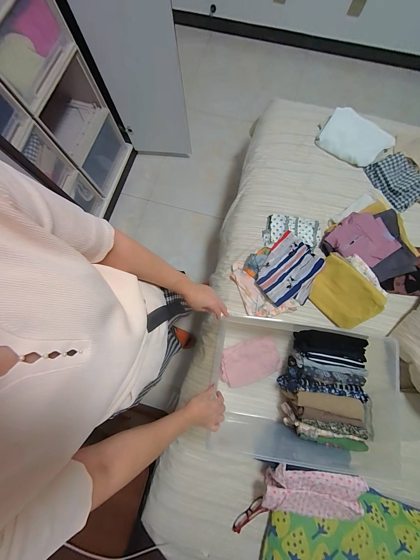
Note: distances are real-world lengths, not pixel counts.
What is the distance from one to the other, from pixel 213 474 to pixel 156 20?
207.8 centimetres

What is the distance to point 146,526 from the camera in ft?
2.545

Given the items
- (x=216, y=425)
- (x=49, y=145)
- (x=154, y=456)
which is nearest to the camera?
(x=154, y=456)

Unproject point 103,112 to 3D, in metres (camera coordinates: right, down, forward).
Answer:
(-0.556, -0.874, 1.165)

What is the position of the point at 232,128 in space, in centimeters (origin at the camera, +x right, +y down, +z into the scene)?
(15.0, -99.5, 146.6)

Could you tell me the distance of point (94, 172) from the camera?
125.8 cm

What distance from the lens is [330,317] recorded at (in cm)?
84.5

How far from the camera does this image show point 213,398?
0.602m

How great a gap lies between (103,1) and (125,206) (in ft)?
3.076

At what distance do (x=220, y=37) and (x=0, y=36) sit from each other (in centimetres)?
145.2

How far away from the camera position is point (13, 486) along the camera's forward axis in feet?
0.611

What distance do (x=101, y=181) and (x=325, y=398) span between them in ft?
4.970

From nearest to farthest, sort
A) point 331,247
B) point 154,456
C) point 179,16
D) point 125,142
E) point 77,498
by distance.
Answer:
point 77,498 < point 154,456 < point 331,247 < point 125,142 < point 179,16

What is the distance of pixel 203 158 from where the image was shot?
59.27 inches

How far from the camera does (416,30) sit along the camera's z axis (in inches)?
50.96

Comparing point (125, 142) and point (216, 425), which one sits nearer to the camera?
point (216, 425)

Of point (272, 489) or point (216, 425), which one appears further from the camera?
point (272, 489)

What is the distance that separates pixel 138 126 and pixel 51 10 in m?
1.063

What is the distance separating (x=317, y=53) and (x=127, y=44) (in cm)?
116.6

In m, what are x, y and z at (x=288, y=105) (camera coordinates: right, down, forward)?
(0.367, -0.813, 1.039)

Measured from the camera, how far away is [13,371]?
0.193 metres

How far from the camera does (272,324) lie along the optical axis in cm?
84.6
